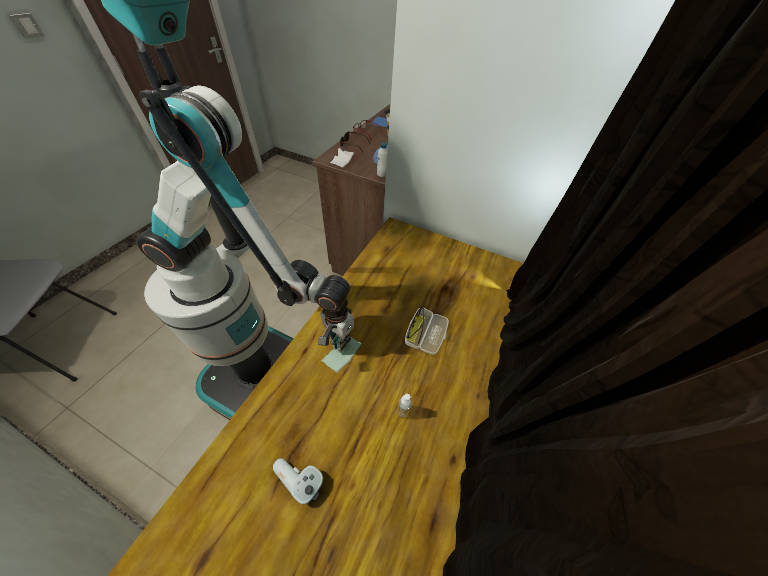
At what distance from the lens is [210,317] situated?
90.1 cm

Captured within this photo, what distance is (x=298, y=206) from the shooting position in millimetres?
2671

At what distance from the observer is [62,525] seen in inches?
34.65

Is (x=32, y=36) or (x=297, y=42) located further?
(x=297, y=42)

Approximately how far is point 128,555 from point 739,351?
1.055 metres

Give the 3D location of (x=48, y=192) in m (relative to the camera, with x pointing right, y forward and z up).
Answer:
(-1.968, 1.724, 0.560)

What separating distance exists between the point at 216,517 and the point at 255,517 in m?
0.089

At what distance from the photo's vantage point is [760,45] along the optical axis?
0.283 metres

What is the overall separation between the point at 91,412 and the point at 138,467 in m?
0.426

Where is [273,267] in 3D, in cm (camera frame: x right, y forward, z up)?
(-26.2, 69.5, 4.9)

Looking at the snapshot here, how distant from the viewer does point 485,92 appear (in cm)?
93.0

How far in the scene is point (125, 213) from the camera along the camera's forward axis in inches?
83.71

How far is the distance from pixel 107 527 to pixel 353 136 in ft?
6.671

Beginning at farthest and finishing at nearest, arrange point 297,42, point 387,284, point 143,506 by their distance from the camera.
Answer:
1. point 297,42
2. point 143,506
3. point 387,284

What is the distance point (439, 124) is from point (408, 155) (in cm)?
17.5

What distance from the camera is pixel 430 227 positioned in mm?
1390

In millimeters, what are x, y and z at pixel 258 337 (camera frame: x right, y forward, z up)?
(-487, 1140, -192)

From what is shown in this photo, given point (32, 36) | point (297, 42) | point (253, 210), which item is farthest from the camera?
point (297, 42)

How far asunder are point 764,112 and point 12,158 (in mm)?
2688

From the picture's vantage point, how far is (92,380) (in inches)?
62.81

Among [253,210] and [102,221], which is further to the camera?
[102,221]

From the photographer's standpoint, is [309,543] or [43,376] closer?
[309,543]

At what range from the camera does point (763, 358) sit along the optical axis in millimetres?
175
